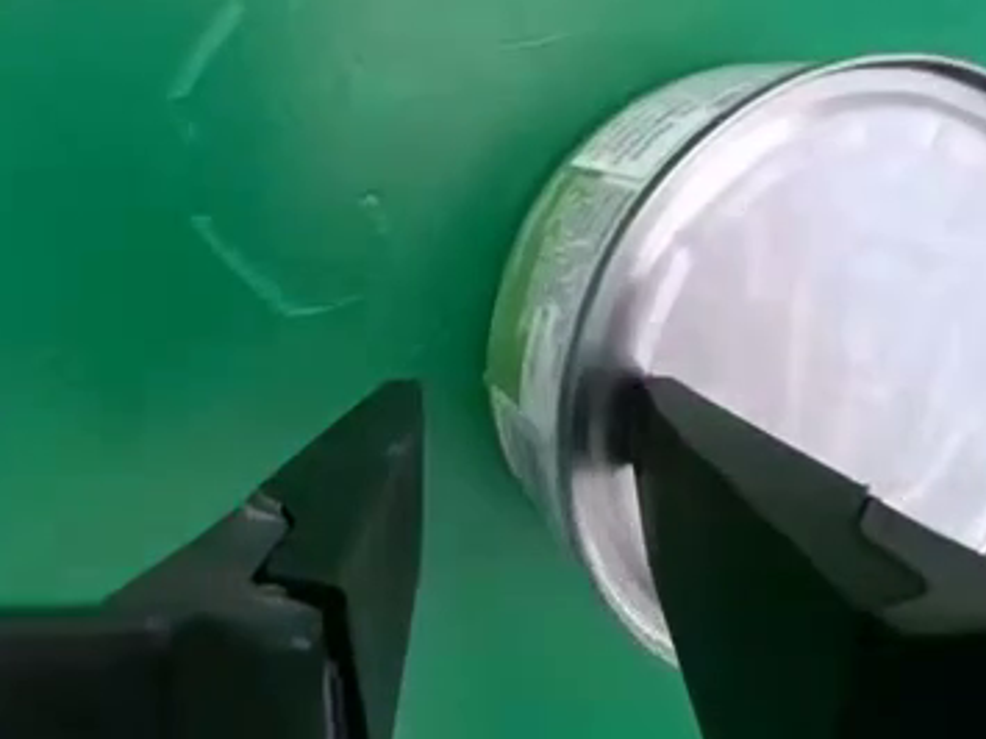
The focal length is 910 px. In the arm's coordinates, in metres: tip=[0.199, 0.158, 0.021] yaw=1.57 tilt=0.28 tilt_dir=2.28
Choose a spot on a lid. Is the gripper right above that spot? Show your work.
Lid: pixel (865, 268)
Going straight down, the gripper lands at: (543, 420)
Gap right in the image ≈ 0.042 m
Gap up in the image ≈ 0.017 m
Image right, in the arm's axes = (cos(yaw), sin(yaw)) = (cos(1.57), sin(1.57)) = (0.001, 1.000)
Image up, in the arm's axes = (-sin(yaw), cos(yaw)) = (-1.000, 0.001)
Move = gap right × image right + gap up × image up = 0.042 × (0.001, 1.000) + 0.017 × (-1.000, 0.001) = (-0.017, 0.042) m
Goal = tip + move = (0.199, 0.158) + (-0.017, 0.042) = (0.182, 0.200) m
Distance to move = √((-0.017)² + 0.042²) = 0.045 m
Lined up (within 0.02 m)? 0.045 ≥ 0.02, so no
